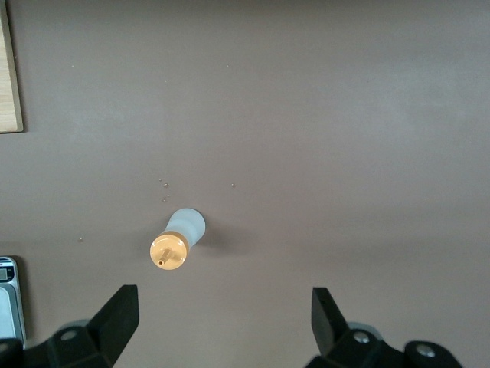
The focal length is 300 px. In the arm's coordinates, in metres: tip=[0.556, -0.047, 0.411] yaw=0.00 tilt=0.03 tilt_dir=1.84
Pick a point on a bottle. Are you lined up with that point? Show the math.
Bottle: pixel (178, 240)
Going straight down, the gripper lands at: (241, 198)
Gap right in the image ≈ -0.088 m
Gap up in the image ≈ -0.039 m
Image right, in the arm's axes = (cos(yaw), sin(yaw)) = (cos(0.00), sin(0.00)) = (1.000, 0.000)
Image up, in the arm's axes = (-sin(yaw), cos(yaw)) = (0.000, 1.000)
Move = gap right · image right + gap up · image up = -0.088 · (1.000, 0.000) + (-0.039) · (0.000, 1.000) = (-0.088, -0.039) m
New position = tip + move = (0.556, -0.047) + (-0.088, -0.039) = (0.468, -0.086) m
Length of the move = √((-0.088)² + (-0.039)²) = 0.096 m
Lined up (within 0.02 m)? 0.096 ≥ 0.02, so no
